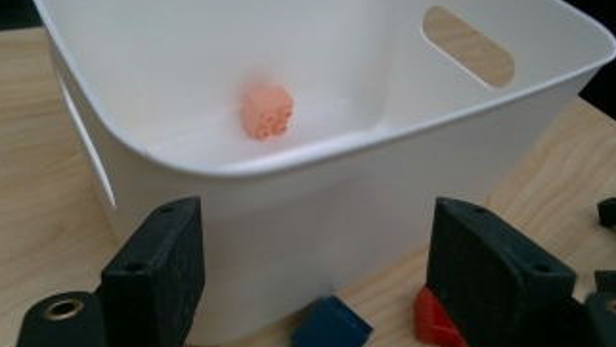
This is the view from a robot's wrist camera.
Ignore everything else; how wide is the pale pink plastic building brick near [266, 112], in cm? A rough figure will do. 4
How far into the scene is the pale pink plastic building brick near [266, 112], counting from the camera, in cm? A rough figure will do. 31
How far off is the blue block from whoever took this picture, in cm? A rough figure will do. 22
